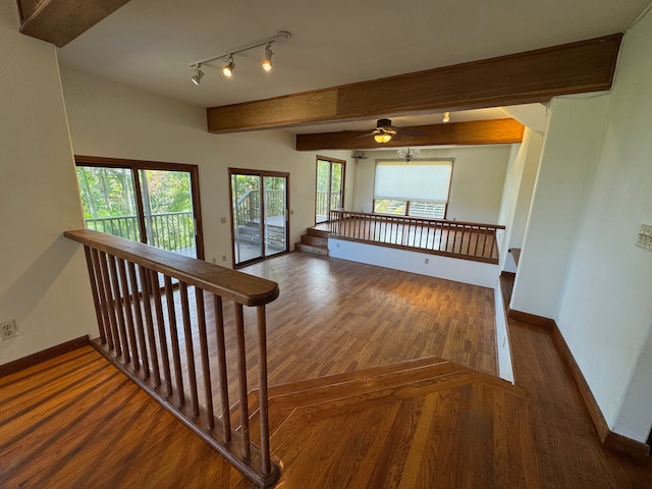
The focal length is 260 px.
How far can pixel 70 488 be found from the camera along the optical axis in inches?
41.2

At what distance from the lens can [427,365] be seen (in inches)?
82.7

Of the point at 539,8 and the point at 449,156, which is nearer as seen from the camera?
the point at 539,8

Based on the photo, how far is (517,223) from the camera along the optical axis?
3.74m

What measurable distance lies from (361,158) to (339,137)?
11.9 feet

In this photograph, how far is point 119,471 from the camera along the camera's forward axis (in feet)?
3.64

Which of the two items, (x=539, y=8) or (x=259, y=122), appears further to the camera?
(x=259, y=122)

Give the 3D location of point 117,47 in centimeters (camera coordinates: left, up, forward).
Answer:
(181, 171, 226)

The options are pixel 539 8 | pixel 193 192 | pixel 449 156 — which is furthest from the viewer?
pixel 449 156

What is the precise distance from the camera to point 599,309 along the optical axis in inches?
62.4

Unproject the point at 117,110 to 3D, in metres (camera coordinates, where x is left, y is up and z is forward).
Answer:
(2.58, 1.66, 3.22)

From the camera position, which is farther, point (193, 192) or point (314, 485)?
point (193, 192)

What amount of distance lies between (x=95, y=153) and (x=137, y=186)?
0.57 m

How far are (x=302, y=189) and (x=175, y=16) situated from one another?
16.4ft

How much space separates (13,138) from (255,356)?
96.3 inches

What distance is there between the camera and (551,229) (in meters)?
2.24

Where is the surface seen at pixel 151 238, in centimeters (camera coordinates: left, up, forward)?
(258, 8, 384)

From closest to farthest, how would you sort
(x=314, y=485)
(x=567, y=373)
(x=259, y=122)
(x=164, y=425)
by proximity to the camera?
(x=314, y=485)
(x=164, y=425)
(x=567, y=373)
(x=259, y=122)

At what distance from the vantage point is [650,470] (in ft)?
4.08

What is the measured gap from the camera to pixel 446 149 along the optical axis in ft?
25.2

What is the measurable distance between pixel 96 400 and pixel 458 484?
6.20 ft

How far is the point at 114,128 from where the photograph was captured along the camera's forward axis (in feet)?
10.6

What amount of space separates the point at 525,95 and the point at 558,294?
173 centimetres
